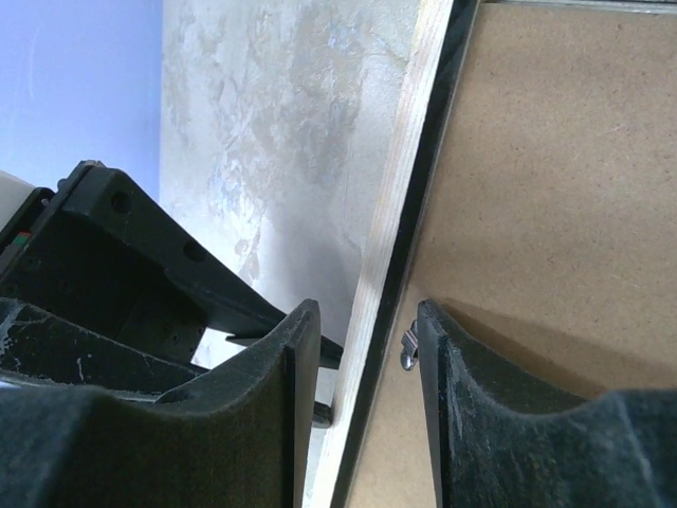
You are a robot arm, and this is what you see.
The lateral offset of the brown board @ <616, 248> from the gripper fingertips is 5.7 centimeters to the right.
